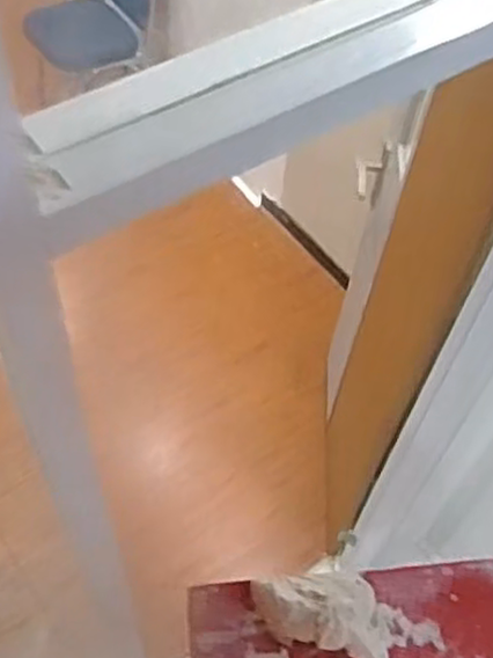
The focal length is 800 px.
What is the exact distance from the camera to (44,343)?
0.660 m

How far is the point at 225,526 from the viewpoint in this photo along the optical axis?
8.977 feet

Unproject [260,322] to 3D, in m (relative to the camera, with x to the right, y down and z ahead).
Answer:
(0.052, -0.012, 2.937)

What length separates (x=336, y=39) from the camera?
0.701 metres

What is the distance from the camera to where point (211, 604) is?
0.364 metres

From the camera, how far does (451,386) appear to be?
1697 mm

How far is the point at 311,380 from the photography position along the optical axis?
2823 millimetres

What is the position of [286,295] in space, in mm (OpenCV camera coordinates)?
(144, -107, 2943)

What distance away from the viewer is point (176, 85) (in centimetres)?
64.6

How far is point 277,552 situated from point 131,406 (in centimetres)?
76.1

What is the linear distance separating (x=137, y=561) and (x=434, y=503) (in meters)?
1.142

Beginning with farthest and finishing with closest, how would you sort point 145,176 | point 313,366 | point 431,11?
point 313,366
point 431,11
point 145,176

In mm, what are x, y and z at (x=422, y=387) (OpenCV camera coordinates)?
(389, 135, 1771)

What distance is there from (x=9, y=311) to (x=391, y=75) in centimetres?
36.9

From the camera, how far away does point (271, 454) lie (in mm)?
2777

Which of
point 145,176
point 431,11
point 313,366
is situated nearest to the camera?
point 145,176

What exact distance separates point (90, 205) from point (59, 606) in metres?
1.890

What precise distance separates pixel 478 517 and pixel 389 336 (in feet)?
1.842

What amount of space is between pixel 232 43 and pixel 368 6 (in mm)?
134

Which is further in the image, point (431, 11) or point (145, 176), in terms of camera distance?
point (431, 11)

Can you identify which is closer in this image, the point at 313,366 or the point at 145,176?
the point at 145,176

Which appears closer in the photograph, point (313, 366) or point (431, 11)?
point (431, 11)

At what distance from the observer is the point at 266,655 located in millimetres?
363
